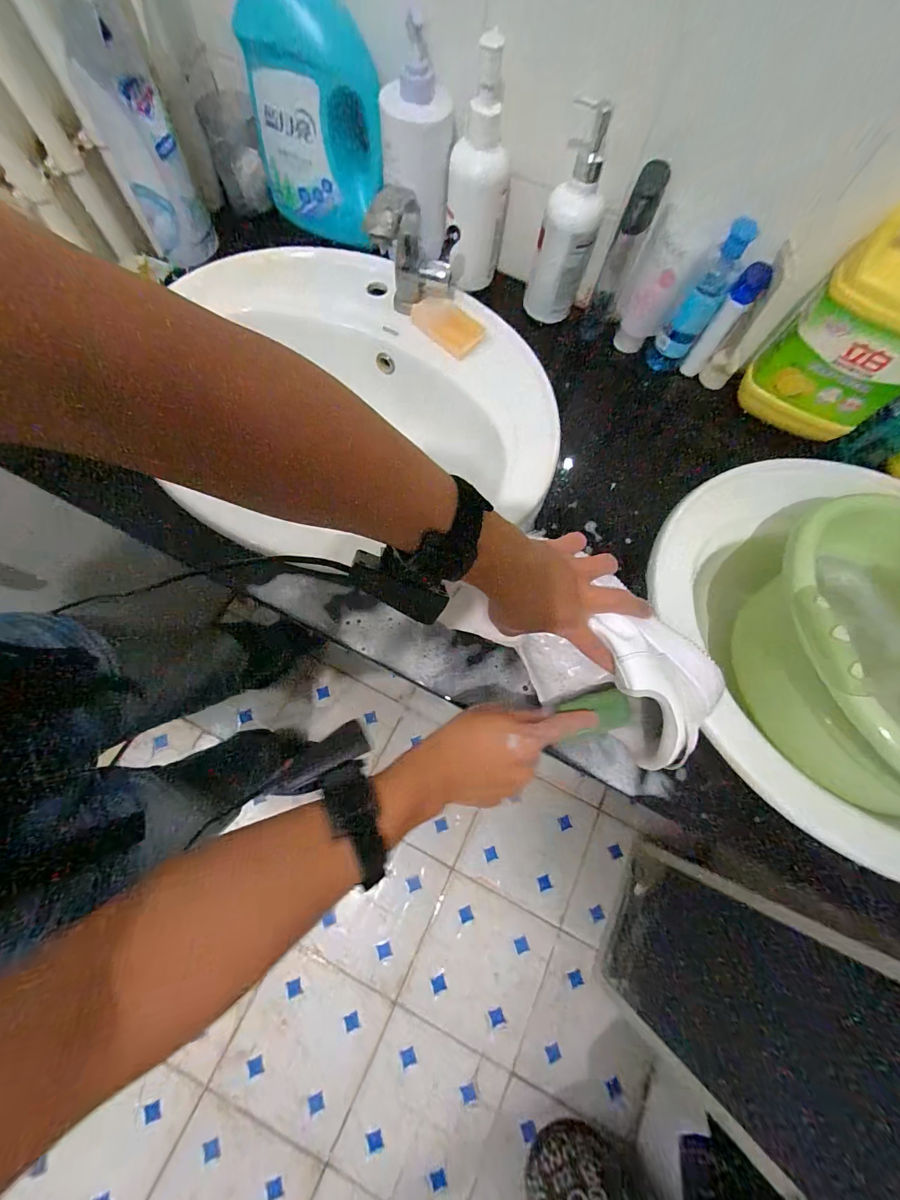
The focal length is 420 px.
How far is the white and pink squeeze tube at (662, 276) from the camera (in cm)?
51.7
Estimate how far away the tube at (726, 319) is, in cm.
52.3
